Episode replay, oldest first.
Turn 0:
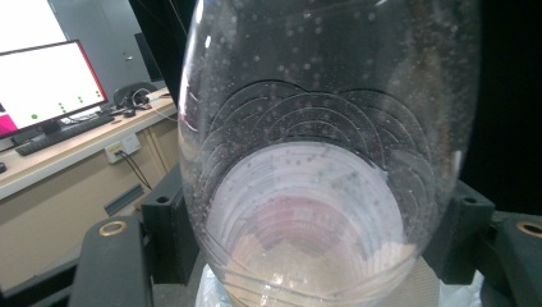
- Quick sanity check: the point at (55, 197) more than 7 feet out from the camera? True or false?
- False.
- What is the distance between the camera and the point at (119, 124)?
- 4.7 feet.
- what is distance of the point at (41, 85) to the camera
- 4.6 feet.
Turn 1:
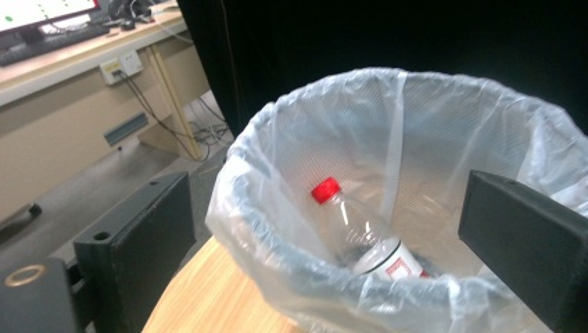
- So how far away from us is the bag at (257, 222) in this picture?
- 0.5 feet.
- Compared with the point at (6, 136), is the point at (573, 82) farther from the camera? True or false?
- False.
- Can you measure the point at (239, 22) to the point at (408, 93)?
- 3.9 feet.
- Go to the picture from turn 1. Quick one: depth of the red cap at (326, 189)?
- 1.1 feet.
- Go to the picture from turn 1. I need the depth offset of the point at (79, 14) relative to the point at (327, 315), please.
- 4.1 feet.
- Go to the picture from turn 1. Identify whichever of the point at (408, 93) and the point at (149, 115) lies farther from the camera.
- The point at (149, 115).
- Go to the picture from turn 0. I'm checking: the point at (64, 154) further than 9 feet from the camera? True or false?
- False.
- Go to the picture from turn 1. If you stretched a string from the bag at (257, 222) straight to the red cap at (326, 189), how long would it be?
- 0.6 feet.
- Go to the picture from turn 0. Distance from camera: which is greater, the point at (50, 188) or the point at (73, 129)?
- The point at (73, 129).
